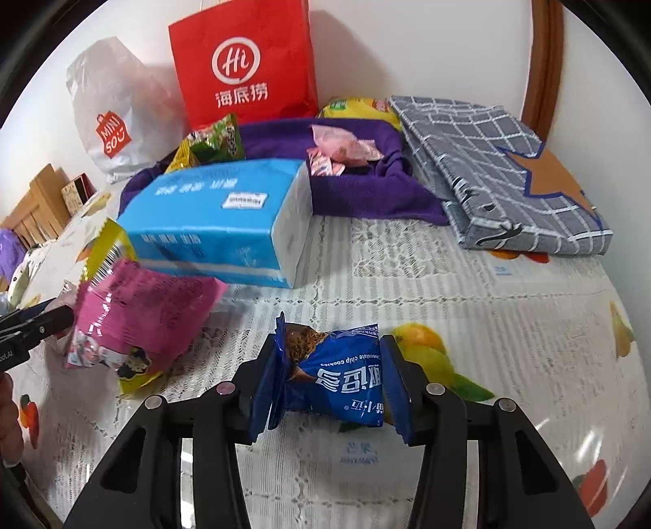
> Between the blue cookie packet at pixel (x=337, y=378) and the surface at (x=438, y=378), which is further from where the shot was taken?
the surface at (x=438, y=378)
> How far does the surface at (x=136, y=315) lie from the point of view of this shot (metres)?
0.100 m
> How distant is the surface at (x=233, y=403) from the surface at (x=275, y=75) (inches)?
15.8 in
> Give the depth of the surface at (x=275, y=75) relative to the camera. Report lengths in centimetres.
27.8 cm
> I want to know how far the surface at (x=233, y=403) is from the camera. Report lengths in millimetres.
71 mm
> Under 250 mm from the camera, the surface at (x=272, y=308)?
yes
